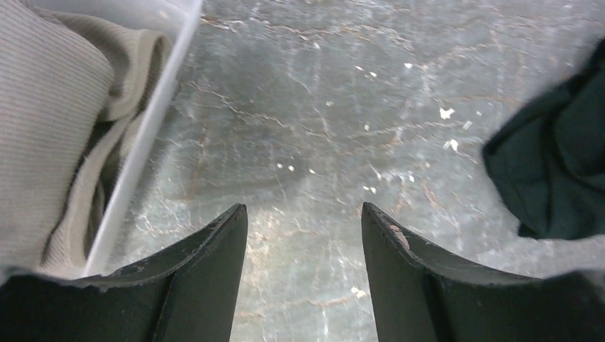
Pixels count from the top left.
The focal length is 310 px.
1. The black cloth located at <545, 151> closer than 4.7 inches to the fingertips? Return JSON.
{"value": false}
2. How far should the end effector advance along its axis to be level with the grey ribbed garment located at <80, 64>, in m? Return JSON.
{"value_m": 0.016}
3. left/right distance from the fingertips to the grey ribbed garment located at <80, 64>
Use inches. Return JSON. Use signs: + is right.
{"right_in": -3.0}
